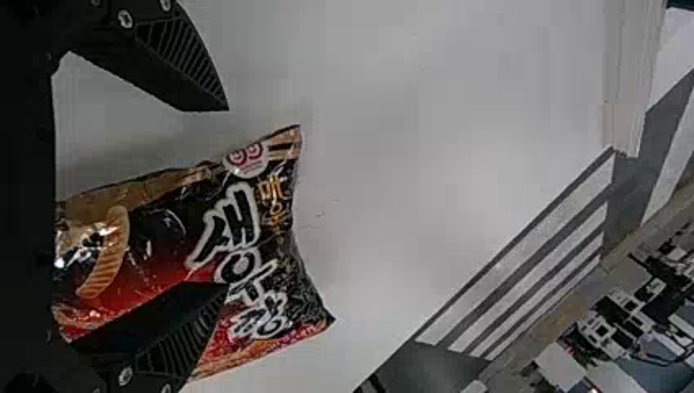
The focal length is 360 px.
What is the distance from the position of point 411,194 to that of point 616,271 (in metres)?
6.62

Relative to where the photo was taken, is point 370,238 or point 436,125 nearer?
point 436,125

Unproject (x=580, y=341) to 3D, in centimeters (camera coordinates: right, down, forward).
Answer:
(512.5, 330.1, 793.6)

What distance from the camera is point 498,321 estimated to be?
13.738ft

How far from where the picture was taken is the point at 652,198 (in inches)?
183.46

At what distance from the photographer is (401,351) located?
303.7cm

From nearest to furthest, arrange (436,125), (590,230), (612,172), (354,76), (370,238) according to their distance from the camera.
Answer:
(354,76)
(436,125)
(370,238)
(612,172)
(590,230)

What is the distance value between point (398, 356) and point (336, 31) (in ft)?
10.58

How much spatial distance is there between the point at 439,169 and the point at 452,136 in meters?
0.04

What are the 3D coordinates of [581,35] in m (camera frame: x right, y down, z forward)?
(0.233, -0.163, 0.359)

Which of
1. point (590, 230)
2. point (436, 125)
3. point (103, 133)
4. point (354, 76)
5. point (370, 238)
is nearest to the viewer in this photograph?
point (103, 133)

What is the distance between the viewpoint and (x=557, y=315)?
5.93m

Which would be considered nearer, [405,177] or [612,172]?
[405,177]

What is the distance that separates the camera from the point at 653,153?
11.239 ft

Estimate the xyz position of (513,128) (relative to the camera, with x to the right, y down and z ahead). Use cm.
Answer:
(17.8, -7.4, 39.3)

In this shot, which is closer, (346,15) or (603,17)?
(346,15)

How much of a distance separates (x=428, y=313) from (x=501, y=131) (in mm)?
327

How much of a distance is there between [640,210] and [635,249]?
3.699 ft

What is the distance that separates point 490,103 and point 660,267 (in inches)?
308.35

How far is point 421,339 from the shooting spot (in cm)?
310.3

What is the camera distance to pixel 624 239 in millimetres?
5295

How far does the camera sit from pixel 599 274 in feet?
18.60

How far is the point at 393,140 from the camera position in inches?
12.43
